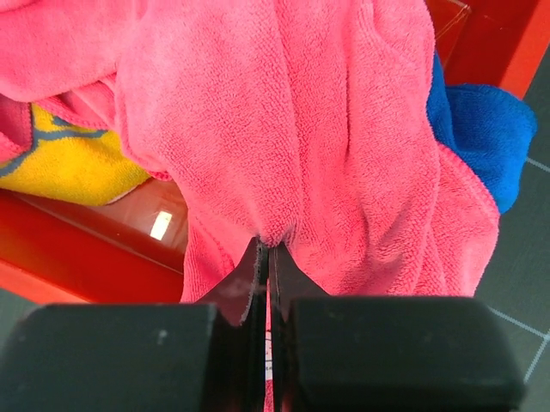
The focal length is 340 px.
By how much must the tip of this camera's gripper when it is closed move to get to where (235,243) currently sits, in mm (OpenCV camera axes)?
(-15, -2, 8)

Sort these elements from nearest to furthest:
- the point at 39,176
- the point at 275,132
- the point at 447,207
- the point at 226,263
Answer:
the point at 275,132 < the point at 447,207 < the point at 226,263 < the point at 39,176

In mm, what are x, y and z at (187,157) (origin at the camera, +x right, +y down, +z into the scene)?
(-37, -21, 141)

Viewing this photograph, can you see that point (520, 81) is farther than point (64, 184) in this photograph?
No

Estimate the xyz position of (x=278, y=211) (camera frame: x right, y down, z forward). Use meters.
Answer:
(0.001, 0.001, 0.134)

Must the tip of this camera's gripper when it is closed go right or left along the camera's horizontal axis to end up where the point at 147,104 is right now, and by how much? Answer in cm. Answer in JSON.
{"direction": "left", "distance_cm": 5.2}

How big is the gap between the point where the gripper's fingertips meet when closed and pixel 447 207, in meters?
0.084

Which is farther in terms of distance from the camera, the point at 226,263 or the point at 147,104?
the point at 226,263

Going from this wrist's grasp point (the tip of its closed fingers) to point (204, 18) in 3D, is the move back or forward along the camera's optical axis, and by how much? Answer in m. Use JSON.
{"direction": "back", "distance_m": 0.019}

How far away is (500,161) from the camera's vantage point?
155mm

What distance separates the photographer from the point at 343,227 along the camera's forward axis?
0.523 feet

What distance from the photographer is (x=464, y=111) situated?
0.530 feet

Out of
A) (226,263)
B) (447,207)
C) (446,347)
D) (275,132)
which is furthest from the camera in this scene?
(226,263)

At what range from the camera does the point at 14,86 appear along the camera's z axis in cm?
20.6

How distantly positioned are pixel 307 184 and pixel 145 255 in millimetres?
147

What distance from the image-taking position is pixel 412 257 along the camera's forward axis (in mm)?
147

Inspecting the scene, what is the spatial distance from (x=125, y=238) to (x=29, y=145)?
0.284ft

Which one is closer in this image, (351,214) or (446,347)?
(446,347)

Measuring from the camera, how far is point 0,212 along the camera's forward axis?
212mm

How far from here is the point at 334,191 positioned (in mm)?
156

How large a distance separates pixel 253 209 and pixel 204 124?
0.039m

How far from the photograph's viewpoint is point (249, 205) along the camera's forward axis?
138mm

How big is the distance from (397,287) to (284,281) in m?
0.071

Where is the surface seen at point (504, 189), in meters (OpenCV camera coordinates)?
(0.107, -0.009, 0.156)

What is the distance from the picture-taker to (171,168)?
0.479 ft

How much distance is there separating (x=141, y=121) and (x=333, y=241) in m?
0.102

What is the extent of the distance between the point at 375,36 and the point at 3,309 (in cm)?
30.0
